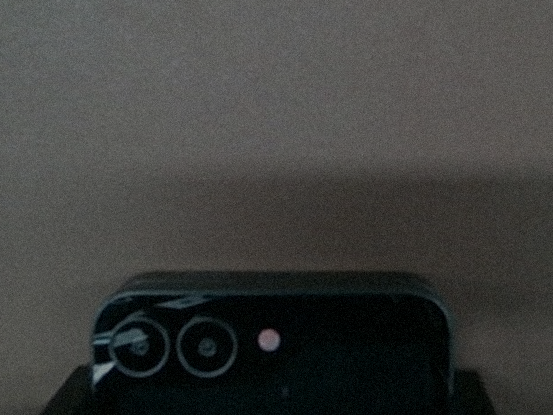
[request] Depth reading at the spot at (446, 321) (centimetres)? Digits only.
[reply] 13.6
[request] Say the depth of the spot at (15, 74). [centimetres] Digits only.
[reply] 15.0
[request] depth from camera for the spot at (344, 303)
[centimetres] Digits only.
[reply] 13.6
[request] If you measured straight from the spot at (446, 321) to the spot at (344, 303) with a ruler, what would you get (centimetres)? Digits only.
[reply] 2.0
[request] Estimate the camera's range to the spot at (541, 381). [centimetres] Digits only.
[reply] 15.1
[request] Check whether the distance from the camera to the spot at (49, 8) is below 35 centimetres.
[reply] yes
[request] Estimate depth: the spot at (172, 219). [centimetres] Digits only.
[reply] 15.2
